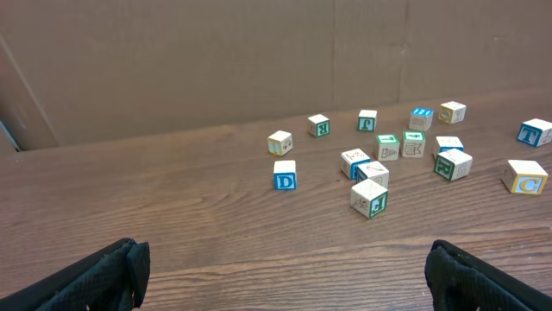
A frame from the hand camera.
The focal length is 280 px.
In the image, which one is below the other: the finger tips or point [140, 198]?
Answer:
the finger tips
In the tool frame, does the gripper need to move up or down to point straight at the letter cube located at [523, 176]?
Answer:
down
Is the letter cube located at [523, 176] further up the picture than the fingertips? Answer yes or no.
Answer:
yes
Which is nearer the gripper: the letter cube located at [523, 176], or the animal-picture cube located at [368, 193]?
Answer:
the animal-picture cube
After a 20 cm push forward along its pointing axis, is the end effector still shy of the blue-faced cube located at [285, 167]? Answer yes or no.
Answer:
yes
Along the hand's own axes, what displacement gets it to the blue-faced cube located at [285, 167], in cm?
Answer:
right by 1.1 cm, down by 11.2 cm, forward by 27.0 cm
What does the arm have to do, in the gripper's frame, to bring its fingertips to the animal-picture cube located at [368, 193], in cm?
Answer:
right by 10.7 cm, down by 11.0 cm, forward by 20.2 cm
